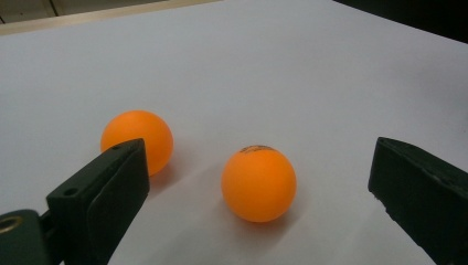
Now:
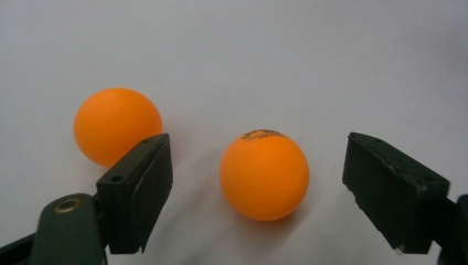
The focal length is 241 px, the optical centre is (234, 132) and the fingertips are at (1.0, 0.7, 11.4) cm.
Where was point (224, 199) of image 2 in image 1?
[225, 204]
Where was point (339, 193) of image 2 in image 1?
[325, 202]
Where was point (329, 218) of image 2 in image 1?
[316, 223]
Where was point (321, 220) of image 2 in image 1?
[310, 225]
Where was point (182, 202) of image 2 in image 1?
[187, 208]
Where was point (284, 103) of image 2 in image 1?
[278, 125]
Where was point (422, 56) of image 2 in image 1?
[402, 87]
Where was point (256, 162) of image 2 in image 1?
[251, 170]
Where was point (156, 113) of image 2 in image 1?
[168, 131]
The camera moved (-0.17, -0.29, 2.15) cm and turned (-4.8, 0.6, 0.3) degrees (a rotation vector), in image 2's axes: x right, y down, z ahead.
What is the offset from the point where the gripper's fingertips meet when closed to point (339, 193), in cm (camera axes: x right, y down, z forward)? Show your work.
In image 1: (325, 202)
Lens distortion: small
Corrected for the turn = (325, 202) rotated by (4.8, -0.6, -0.3) degrees = (321, 180)
Shift in x = 321 - 339 = -18 px
Pixels from centre = 321 - 234 = 87 px
Depth = (focal length * move right - pixels from centre * move ahead) / shift = (241 * (-0.17) - 87 * 2.15) / (-18) = (-40.97 - 187.05) / (-18) = -228.02 / (-18) = 12.7 cm
Right of the camera = (x - centre x) * depth / focal length = (339 - 234) * 12.7 / 241 = 5.5 cm
Down from the camera = (y - centre y) * depth / focal length = (193 - 132) * 12.7 / 241 = 3.2 cm
Offset = (right, down, depth) - fingertips = (5.5, 3.2, 12.7) - (1.0, 0.7, 11.4) = (4.5, 2.5, 1.3) cm
If I closed now, would that point be between the fingertips? no
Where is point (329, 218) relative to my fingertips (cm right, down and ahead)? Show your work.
In image 1: (316, 223)
Lens distortion: small
Corrected for the turn = (316, 223) rotated by (4.8, -0.6, -0.3) degrees = (311, 200)
Shift in x = 311 - 329 = -18 px
Pixels from centre = 311 - 234 = 77 px
Depth = (focal length * move right - pixels from centre * move ahead) / shift = (241 * (-0.17) - 77 * 2.15) / (-18) = (-40.97 - 165.55) / (-18) = -206.52 / (-18) = 11.5 cm
Right of the camera = (x - centre x) * depth / focal length = (329 - 234) * 11.5 / 241 = 4.5 cm
Down from the camera = (y - centre y) * depth / focal length = (218 - 132) * 11.5 / 241 = 4.1 cm
Offset = (right, down, depth) - fingertips = (4.5, 4.1, 11.5) - (1.0, 0.7, 11.4) = (3.5, 3.4, 0.1) cm
If I closed now, would that point be between the fingertips? no
